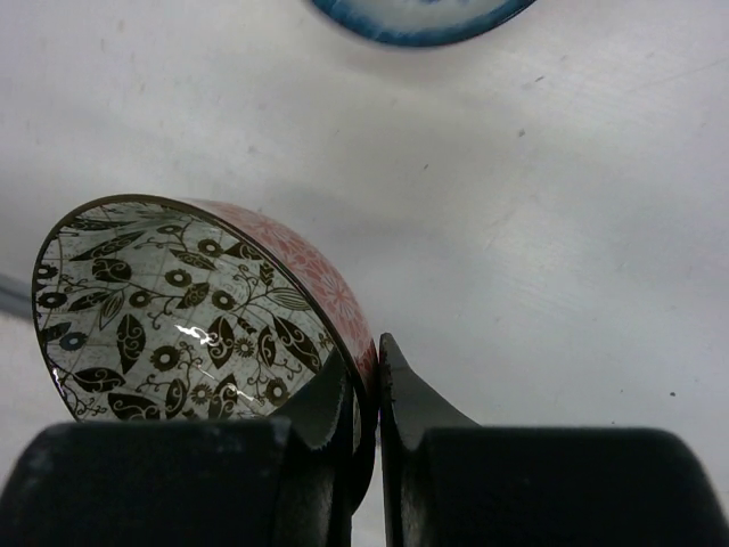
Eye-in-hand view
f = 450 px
nearest pick (the point at (329, 376), the point at (649, 192))	The point at (329, 376).
direct distance the point at (329, 376)–the point at (649, 192)	8 inches.
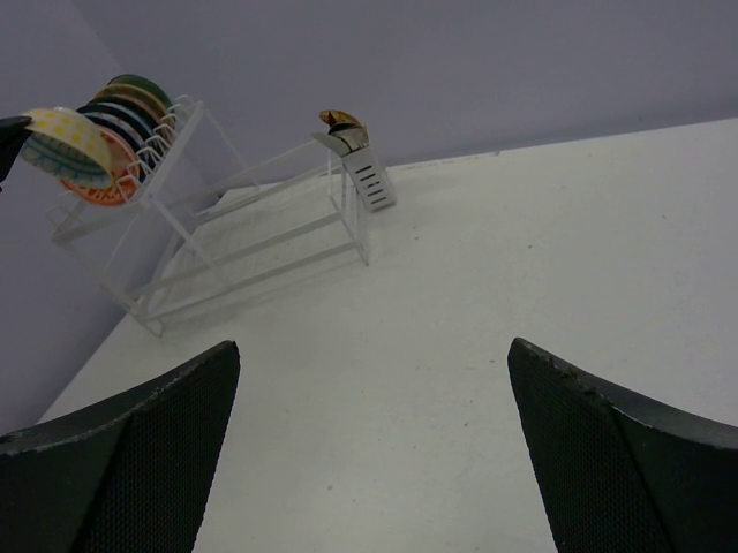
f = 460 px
nearest pick (the point at (344, 46), the point at (310, 189))	The point at (344, 46).
direct distance the point at (278, 145)–the point at (253, 72)	6 inches.
